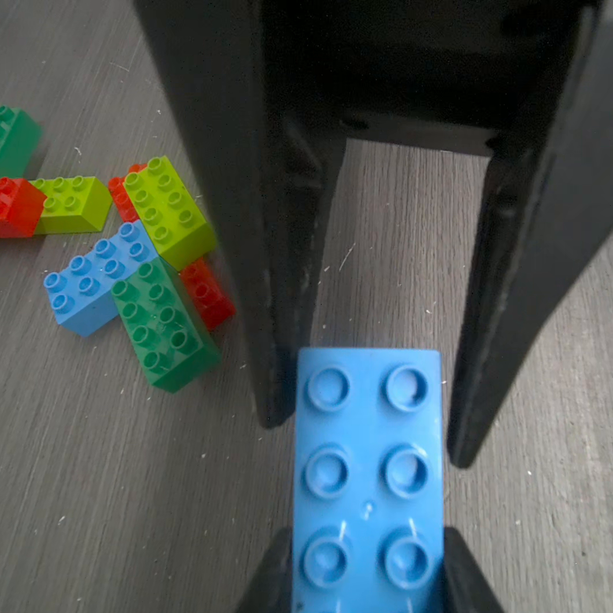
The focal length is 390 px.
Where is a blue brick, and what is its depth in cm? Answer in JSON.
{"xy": [368, 471], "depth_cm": 8.1}
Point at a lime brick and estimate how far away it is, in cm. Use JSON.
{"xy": [179, 229], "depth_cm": 22.6}
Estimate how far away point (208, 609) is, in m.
0.186
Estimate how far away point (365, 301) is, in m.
0.233
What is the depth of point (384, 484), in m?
0.081
